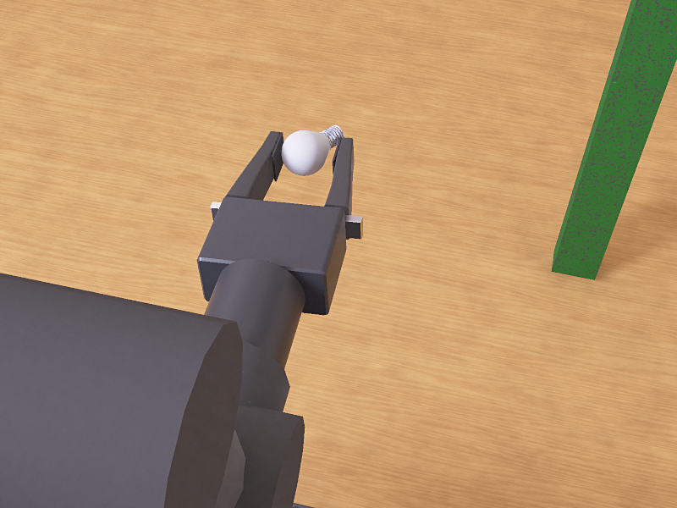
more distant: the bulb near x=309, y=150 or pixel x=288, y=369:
pixel x=288, y=369
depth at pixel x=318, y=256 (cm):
61
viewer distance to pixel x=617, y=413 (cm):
163
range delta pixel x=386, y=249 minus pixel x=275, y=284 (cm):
125
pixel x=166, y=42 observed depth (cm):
217
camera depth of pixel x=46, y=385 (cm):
30
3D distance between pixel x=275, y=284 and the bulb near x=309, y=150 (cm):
14
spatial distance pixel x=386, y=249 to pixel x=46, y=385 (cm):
154
